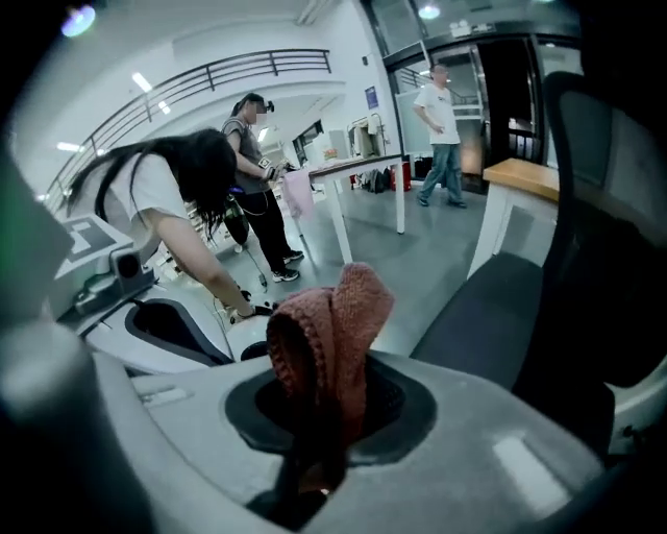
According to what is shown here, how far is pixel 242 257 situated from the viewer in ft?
6.958

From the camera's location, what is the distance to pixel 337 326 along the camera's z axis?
7.7cm

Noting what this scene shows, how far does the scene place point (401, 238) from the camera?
1.454 m

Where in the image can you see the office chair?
(490, 312)

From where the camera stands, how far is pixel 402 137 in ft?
7.763

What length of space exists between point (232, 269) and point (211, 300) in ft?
1.905

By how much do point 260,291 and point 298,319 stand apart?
150.9cm

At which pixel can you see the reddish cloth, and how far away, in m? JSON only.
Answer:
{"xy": [327, 343], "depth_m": 0.074}

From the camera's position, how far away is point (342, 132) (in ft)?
9.942

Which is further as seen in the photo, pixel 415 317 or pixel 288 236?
pixel 288 236

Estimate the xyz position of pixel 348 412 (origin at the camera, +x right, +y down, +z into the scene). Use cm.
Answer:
(0.8, 8.6, 7.8)

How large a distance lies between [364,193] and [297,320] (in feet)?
11.157

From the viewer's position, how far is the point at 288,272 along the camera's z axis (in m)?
1.433

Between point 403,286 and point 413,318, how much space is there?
0.855 feet

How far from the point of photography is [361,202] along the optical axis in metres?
2.561

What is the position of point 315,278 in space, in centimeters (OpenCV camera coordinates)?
(-16.9, 5.7, 132.7)

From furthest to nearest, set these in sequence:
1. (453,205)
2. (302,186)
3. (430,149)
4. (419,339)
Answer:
(430,149), (453,205), (302,186), (419,339)

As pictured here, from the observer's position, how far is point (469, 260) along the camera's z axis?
100.9 cm

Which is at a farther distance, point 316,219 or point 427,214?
point 316,219
